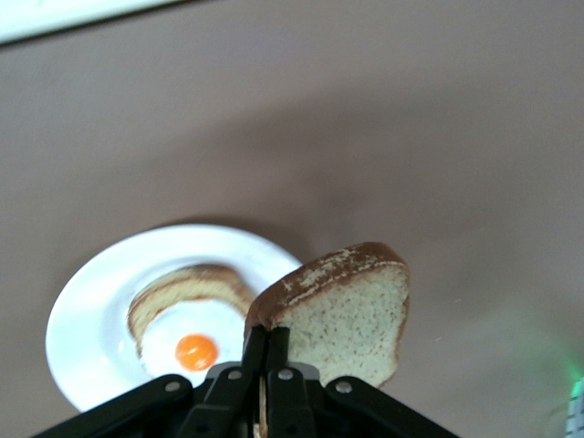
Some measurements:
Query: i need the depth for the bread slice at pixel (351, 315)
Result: About 179 millimeters
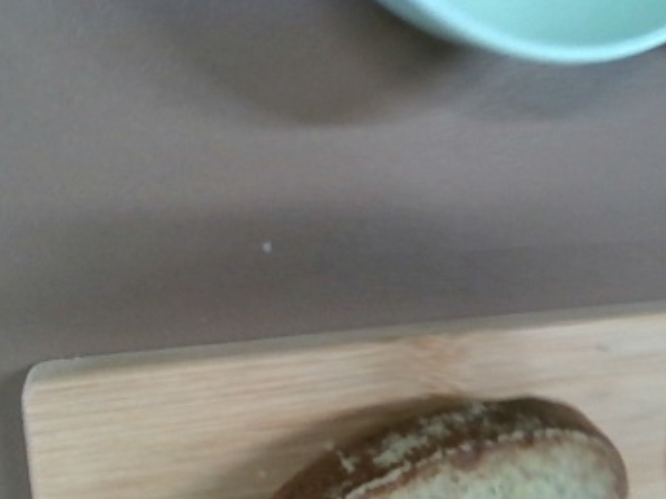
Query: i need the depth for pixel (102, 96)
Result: About 172 millimeters
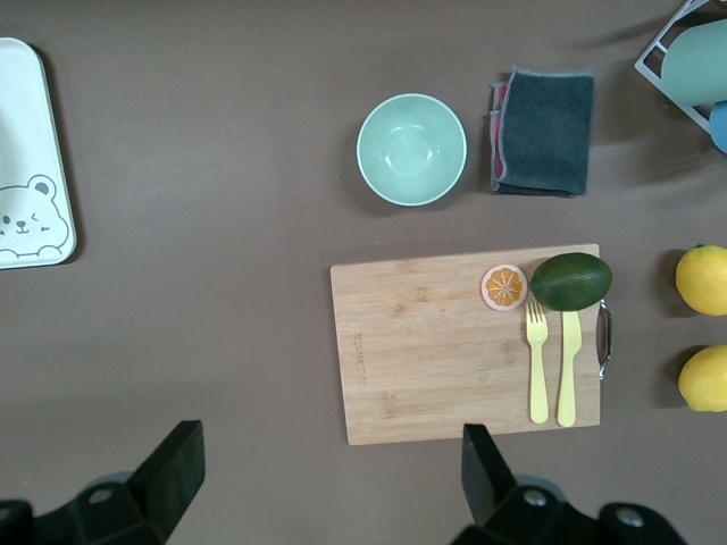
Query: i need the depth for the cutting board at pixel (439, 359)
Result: About 557 millimeters
